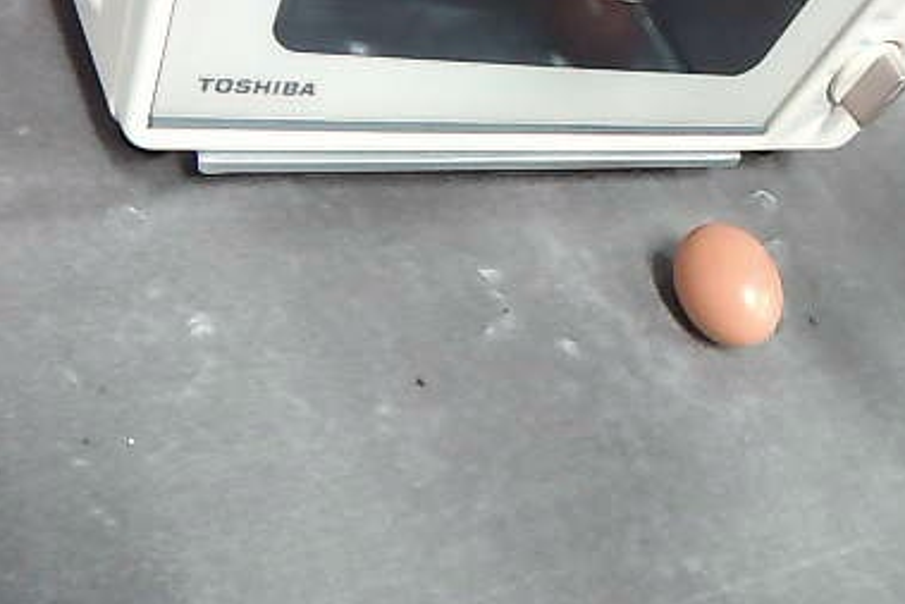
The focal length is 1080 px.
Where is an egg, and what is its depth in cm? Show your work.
Position in the image: (731, 297)
Endpoints: (728, 223), (728, 344)
Span in pixels = 344 - 223 = 121 px
Actual span ≈ 5.6 cm
Distance = focal length * actual span / span in pixels = 1080 * 5.6 / 121 = 50.0 cm
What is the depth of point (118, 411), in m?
0.34
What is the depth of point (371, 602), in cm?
34.7
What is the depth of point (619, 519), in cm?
40.9
